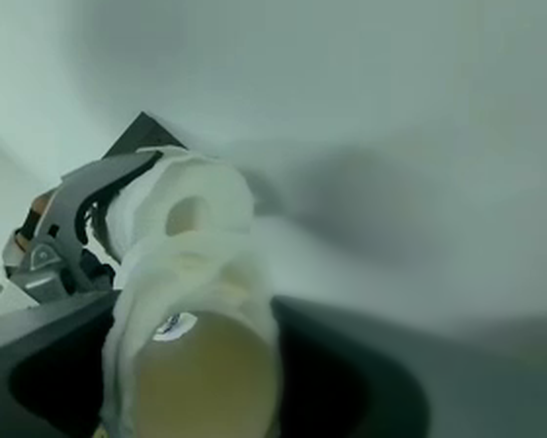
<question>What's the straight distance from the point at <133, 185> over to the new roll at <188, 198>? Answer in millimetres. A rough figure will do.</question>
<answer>around 42 mm</answer>
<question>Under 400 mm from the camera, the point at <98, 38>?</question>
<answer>yes</answer>
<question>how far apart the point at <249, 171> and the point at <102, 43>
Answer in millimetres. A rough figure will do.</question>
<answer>around 190 mm</answer>
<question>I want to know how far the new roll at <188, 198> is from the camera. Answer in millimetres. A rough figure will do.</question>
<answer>around 201 mm</answer>
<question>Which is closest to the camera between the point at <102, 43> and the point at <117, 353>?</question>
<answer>the point at <117, 353></answer>
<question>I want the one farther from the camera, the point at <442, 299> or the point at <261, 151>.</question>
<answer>the point at <442, 299></answer>
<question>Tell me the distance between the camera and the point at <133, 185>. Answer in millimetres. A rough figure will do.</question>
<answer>around 194 mm</answer>
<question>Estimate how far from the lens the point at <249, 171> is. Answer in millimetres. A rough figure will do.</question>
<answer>around 287 mm</answer>
